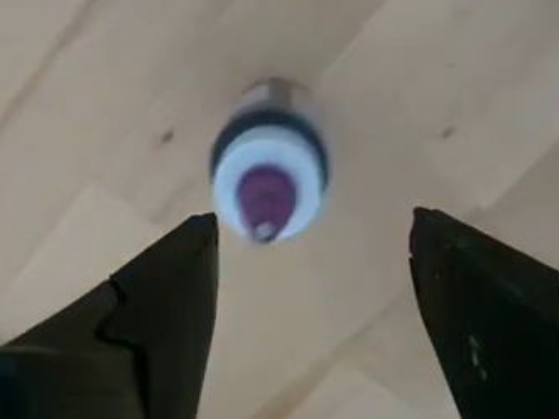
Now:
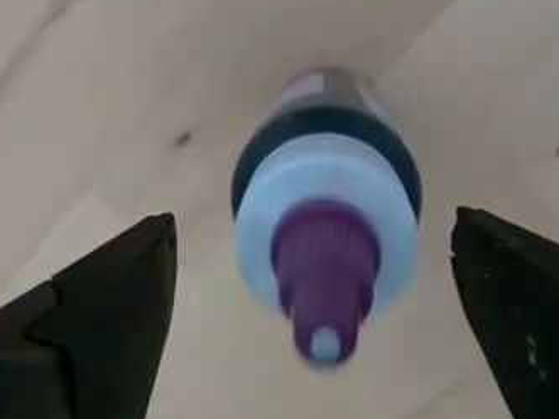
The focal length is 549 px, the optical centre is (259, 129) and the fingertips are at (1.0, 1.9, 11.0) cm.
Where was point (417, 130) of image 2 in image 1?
[340, 122]
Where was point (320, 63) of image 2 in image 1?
[268, 74]
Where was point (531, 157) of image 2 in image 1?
[425, 140]
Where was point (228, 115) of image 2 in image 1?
[200, 116]
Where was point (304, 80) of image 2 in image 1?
[255, 89]
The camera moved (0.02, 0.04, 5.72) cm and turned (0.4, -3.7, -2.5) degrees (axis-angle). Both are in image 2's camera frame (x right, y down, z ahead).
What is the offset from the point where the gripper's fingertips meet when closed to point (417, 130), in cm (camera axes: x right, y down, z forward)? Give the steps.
In image 1: (340, 122)
Lens distortion: small
Corrected for the turn = (340, 122) rotated by (-0.4, 3.7, 2.5) degrees = (377, 130)
Shift in x = 377 − 417 = -40 px
Pixels from centre = 377 − 259 = 118 px
Depth = (focal length × move right − pixels from centre × move ahead) / shift = (549 × 0.02 − 118 × 5.72) / (-40) = (10.98 − 674.96) / (-40) = -663.98 / (-40) = 16.6 cm
Right of the camera = (x − centre x) × depth / focal length = (417 − 259) × 16.6 / 549 = 4.8 cm
Down from the camera = (y − centre y) × depth / focal length = (130 − 129) × 16.6 / 549 = 0.0 cm
Offset = (right, down, depth) − fingertips = (4.8, 0.0, 16.6) − (1.0, 1.9, 11.0) = (3.8, -1.9, 5.6) cm
Would the fingertips close on that exact spot? no
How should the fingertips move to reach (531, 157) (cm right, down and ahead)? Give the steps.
In image 1: (425, 140)
Lens distortion: small
Corrected for the turn = (425, 140) rotated by (-0.4, 3.7, 2.5) degrees = (464, 152)
Shift in x = 464 − 531 = -67 px
Pixels from centre = 464 − 259 = 205 px
Depth = (focal length × move right − pixels from centre × move ahead) / shift = (549 × 0.02 − 205 × 5.72) / (-67) = (10.98 − 1172.6) / (-67) = -1161.62 / (-67) = 17.3 cm
Right of the camera = (x − centre x) × depth / focal length = (531 − 259) × 17.3 / 549 = 8.6 cm
Down from the camera = (y − centre y) × depth / focal length = (157 − 129) × 17.3 / 549 = 0.9 cm
Offset = (right, down, depth) − fingertips = (8.6, 0.9, 17.3) − (1.0, 1.9, 11.0) = (7.6, -1.0, 6.3) cm
Would the fingertips close on that exact spot? no
